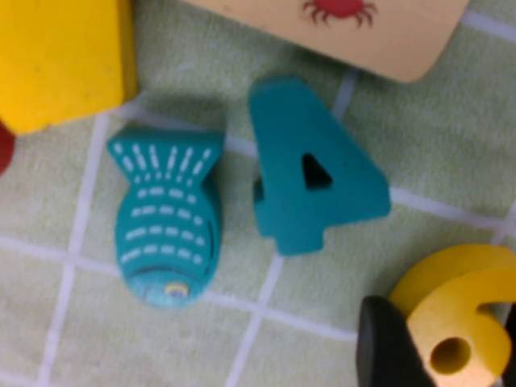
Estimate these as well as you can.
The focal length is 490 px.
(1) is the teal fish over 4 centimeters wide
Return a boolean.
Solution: false
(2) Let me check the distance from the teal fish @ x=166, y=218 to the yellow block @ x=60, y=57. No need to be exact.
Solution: around 4 centimeters
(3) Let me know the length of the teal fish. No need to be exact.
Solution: around 4 centimeters
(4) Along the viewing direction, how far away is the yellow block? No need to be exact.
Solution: around 10 centimeters
